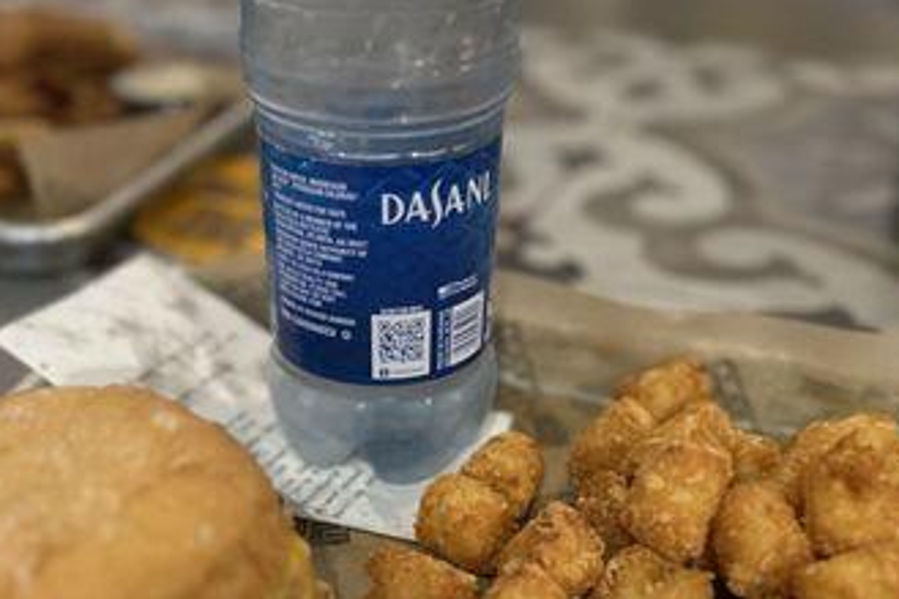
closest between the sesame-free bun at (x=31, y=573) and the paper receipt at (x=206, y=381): the sesame-free bun
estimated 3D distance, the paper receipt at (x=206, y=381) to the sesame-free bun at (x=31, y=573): 18 centimetres
